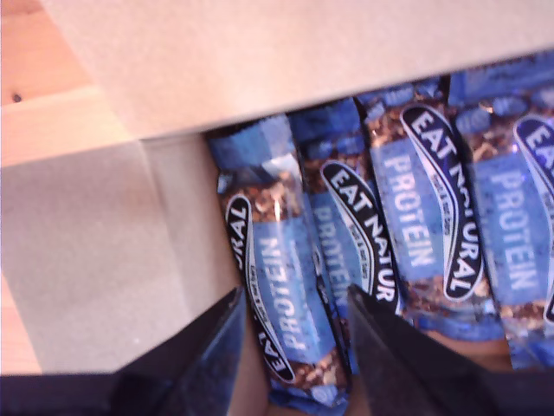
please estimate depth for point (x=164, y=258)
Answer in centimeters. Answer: 14.3 cm.
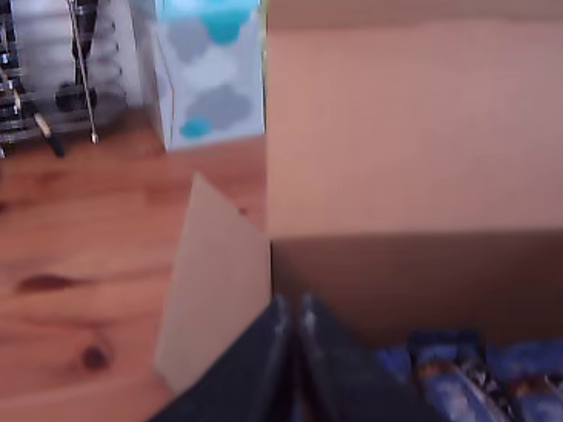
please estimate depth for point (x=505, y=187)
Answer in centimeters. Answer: 34.4 cm.
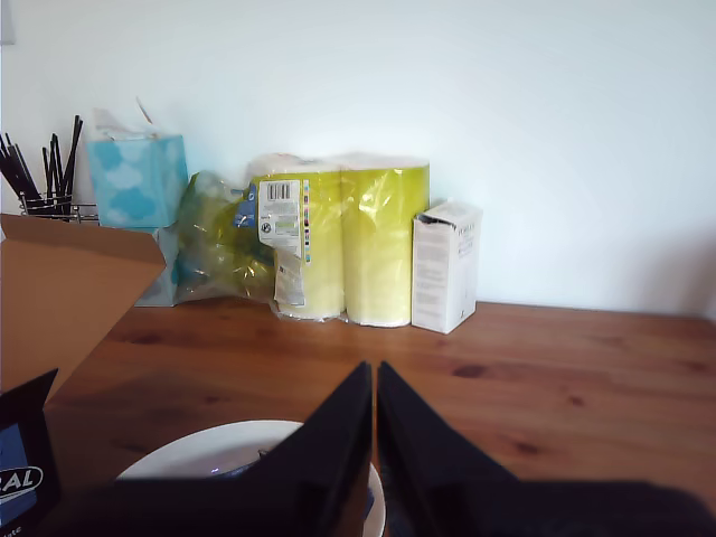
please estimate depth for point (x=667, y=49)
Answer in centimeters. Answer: 60.4 cm.
